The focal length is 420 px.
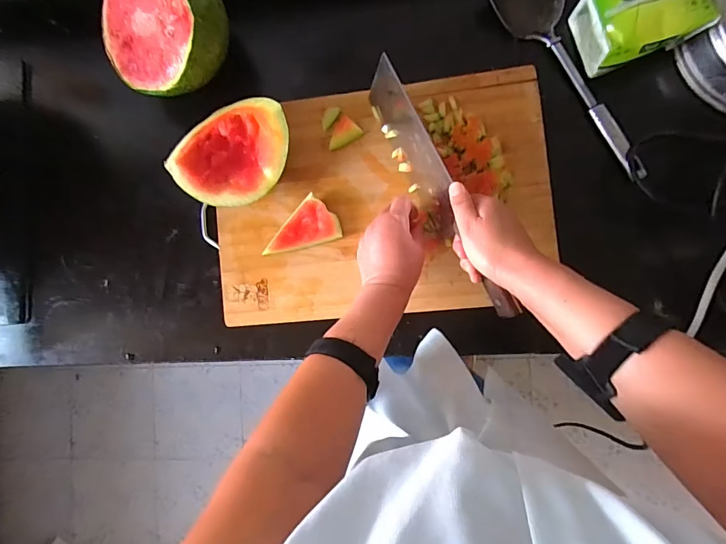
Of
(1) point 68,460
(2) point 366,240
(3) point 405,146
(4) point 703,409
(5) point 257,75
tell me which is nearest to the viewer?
(4) point 703,409

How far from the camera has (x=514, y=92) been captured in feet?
1.750

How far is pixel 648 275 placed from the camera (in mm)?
542

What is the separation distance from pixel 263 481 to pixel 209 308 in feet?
1.116

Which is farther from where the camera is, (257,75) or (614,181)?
(257,75)

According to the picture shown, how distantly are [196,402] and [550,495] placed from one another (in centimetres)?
131.9

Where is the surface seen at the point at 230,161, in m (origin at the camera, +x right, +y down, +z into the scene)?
(-0.169, -0.139, 0.510)

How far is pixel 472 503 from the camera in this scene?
0.199 meters

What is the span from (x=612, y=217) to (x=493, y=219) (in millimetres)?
235

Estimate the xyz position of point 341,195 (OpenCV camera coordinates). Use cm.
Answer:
(-3.1, -10.0, 54.2)

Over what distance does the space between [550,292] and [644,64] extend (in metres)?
0.441

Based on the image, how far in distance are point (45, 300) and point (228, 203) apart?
0.323 metres

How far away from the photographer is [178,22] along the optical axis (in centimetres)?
45.3

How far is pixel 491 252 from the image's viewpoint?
401 millimetres

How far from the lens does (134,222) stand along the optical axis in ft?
1.832

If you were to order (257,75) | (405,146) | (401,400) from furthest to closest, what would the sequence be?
(257,75) → (405,146) → (401,400)

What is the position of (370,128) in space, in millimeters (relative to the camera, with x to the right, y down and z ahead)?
(7, -188, 546)

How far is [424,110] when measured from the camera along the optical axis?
545mm

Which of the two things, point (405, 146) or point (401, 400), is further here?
point (405, 146)

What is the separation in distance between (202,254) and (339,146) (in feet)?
0.772

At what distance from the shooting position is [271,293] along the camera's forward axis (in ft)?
1.776

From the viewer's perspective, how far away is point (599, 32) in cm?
50.5
